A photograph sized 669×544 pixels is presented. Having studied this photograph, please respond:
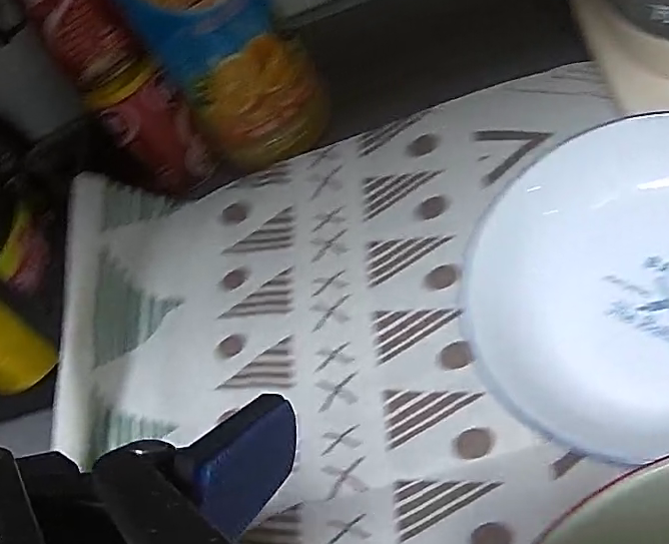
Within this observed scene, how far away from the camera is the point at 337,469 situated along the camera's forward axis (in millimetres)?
329

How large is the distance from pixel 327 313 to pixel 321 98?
0.15 m

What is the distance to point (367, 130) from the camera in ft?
1.48

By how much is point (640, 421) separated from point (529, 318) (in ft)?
0.22

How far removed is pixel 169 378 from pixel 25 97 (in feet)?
0.75

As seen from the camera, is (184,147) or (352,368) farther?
(184,147)

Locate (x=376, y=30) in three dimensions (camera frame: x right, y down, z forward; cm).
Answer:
(2.4, -15.7, 46.9)

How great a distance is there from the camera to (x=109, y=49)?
428 mm

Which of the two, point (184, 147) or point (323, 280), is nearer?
point (323, 280)

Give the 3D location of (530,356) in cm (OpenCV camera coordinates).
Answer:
(8.2, 3.6, 30.8)

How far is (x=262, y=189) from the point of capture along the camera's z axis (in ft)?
1.49

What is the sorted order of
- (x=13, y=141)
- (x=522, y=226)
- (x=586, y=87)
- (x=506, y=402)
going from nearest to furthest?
(x=506, y=402) → (x=522, y=226) → (x=586, y=87) → (x=13, y=141)

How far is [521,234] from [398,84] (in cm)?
16.7

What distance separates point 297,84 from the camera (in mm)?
442

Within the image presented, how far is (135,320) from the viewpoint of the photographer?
43.8 cm

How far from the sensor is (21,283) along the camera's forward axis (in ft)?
1.27

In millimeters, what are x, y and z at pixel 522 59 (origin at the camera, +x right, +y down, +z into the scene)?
(110, -127, 423)

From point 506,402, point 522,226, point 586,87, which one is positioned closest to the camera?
point 506,402

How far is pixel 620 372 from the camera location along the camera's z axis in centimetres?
29.4

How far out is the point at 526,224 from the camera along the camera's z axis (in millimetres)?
331

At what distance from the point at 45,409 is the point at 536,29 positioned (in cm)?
38.9

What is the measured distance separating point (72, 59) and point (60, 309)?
5.88 inches

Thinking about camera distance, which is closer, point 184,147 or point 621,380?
point 621,380
